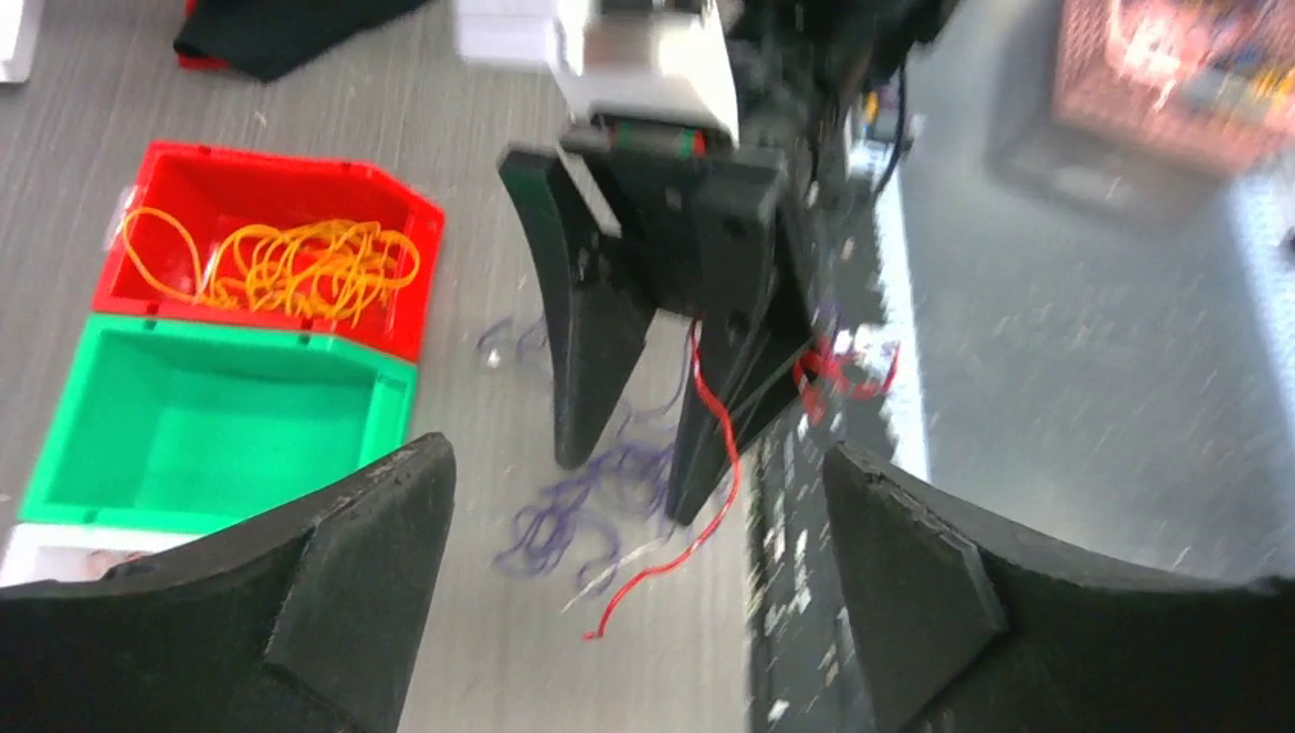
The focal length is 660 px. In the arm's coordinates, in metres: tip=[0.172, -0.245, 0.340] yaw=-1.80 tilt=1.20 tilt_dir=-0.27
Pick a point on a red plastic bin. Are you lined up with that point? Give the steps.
Red plastic bin: at (226, 190)
Spot straight below the gripper: (593, 548)
Gap right in the picture ≈ -0.261 m
Gap up in the picture ≈ 0.231 m
Picture right, in the arm's axes = (cos(yaw), sin(yaw)) = (cos(-1.80), sin(-1.80)) = (-0.227, -0.974)
Picture up, in the arm's axes = (-sin(yaw), cos(yaw)) = (0.974, -0.227)
Move = gap right · picture right + gap up · picture up = -0.261 · (-0.227, -0.974) + 0.231 · (0.974, -0.227) = (0.284, 0.202) m
Target = tip + move = (0.172, -0.245) + (0.284, 0.202) = (0.456, -0.043) m
Length of the move = √(0.284² + 0.202²) = 0.349 m
Lined up (within 0.02 m)? 0.349 ≥ 0.02, so no
